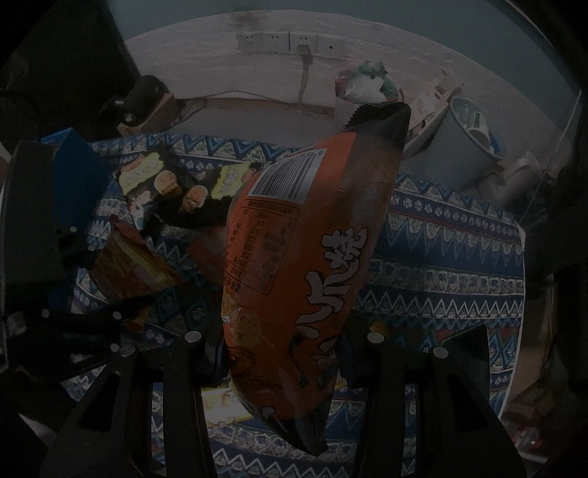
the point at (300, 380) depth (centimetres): 7.7
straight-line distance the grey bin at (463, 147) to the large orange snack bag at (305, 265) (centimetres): 67.1
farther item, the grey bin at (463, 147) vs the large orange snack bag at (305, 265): grey bin
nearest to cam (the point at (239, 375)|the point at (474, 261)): point at (239, 375)
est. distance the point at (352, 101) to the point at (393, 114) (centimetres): 50.1
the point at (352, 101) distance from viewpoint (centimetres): 47.4
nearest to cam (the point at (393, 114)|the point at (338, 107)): point at (393, 114)
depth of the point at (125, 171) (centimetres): 20.0
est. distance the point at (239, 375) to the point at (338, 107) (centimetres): 64.0
